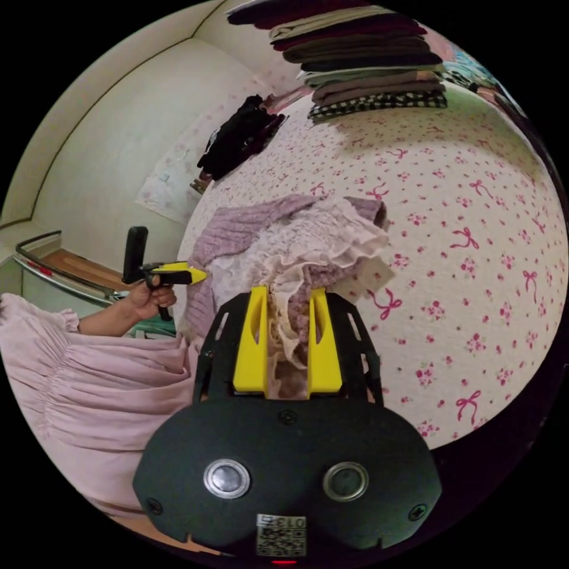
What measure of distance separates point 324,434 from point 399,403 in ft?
0.471

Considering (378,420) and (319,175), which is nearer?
(378,420)

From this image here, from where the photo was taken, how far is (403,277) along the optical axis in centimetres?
15.2

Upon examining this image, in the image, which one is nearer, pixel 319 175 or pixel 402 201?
pixel 402 201

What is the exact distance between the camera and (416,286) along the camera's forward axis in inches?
5.54

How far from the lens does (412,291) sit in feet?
0.466

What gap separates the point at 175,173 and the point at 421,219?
2502mm

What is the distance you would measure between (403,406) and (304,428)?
0.490ft

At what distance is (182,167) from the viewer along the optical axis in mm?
1553

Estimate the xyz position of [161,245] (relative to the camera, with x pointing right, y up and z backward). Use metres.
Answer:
(-1.641, 0.586, -1.805)

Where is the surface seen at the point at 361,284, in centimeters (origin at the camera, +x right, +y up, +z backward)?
(8.8, 0.5, -18.0)

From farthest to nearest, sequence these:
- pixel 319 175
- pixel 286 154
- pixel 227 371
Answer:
1. pixel 286 154
2. pixel 319 175
3. pixel 227 371

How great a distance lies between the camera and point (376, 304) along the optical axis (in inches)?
6.44

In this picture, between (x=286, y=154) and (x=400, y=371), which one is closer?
(x=400, y=371)

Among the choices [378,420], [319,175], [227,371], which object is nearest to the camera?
[378,420]

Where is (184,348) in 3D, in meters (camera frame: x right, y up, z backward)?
(-0.271, -0.157, -0.382)

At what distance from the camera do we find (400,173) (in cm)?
17.6

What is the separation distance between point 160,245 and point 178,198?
0.660 metres

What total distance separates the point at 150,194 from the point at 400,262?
8.110 feet

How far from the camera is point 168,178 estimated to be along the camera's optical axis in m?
1.507

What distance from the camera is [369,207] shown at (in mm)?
168

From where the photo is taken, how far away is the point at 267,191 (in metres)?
0.381

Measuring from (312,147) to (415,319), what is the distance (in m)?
0.437
